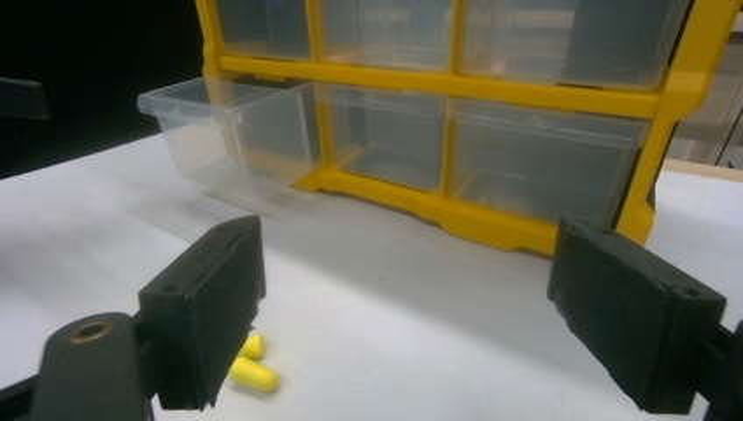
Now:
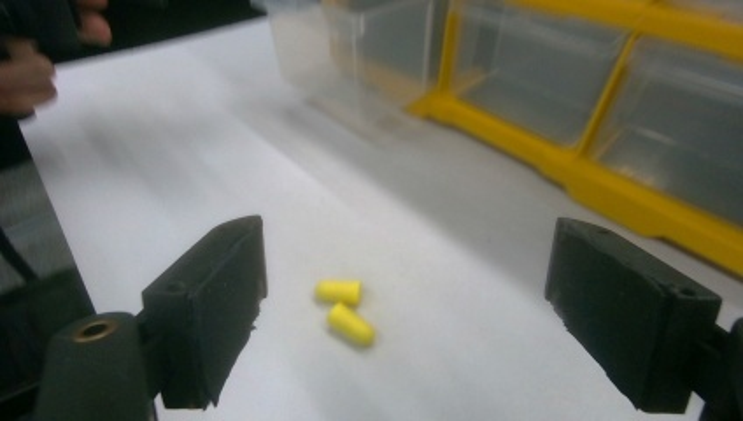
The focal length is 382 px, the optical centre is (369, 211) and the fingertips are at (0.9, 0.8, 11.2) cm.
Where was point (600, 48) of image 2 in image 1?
[429, 110]
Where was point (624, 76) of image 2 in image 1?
[454, 128]
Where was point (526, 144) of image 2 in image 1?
[402, 196]
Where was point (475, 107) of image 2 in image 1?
[355, 174]
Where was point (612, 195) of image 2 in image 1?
[476, 223]
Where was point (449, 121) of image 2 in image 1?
[337, 190]
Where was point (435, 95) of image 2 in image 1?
[320, 170]
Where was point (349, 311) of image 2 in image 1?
[252, 363]
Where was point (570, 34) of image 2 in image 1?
[407, 104]
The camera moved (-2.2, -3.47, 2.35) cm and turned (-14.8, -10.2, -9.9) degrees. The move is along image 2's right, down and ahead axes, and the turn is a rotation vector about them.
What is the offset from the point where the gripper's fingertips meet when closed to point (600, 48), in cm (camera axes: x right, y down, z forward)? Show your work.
Same point in image 1: (429, 110)
Lens distortion: small
Without the rotation = (429, 110) rotated by (14.8, 10.2, 9.9) degrees = (542, 6)
Shift in x = 542 - 600 = -58 px
Pixels from centre = 542 - 369 = 173 px
Depth = (focal length * move right - pixels from centre * move ahead) / shift = (382 * (-2.2) - 173 * 2.35) / (-58) = (-840.4 - 406.55) / (-58) = -1246.95 / (-58) = 21.5 cm
Right of the camera: about 13.1 cm
Down from the camera: about -9.3 cm
From the fingertips = (right, down, depth) - fingertips = (13.1, -9.3, 21.5) - (0.9, 0.8, 11.2) = (12.2, -10.1, 10.3) cm
Between the fingers? no
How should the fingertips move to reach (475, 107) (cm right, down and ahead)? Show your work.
Same point in image 1: (355, 174)
Lens distortion: small
Without the rotation = (355, 174) rotated by (14.8, 10.2, 9.9) degrees = (441, 73)
Shift in x = 441 - 475 = -34 px
Pixels from centre = 441 - 369 = 72 px
Depth = (focal length * move right - pixels from centre * move ahead) / shift = (382 * (-2.2) - 72 * 2.35) / (-34) = (-840.4 - 169.2) / (-34) = -1009.6 / (-34) = 29.7 cm
Right of the camera = (x - centre x) * depth / focal length = (475 - 369) * 29.7 / 382 = 8.2 cm
Down from the camera = (y - centre y) * depth / focal length = (107 - 211) * 29.7 / 382 = -8.1 cm
From the fingertips = (right, down, depth) - fingertips = (8.2, -8.1, 29.7) - (0.9, 0.8, 11.2) = (7.3, -8.9, 18.5) cm
Between the fingers? no
